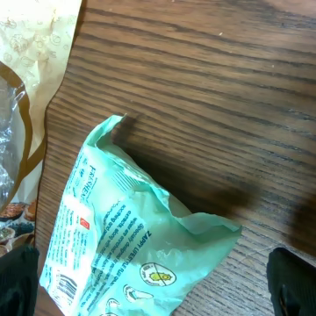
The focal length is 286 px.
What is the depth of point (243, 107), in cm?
10.8
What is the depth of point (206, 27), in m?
0.11
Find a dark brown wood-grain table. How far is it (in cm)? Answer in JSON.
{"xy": [277, 104], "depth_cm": 10.1}
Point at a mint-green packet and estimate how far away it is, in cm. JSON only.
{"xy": [135, 246], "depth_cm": 9.3}
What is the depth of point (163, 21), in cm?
11.9
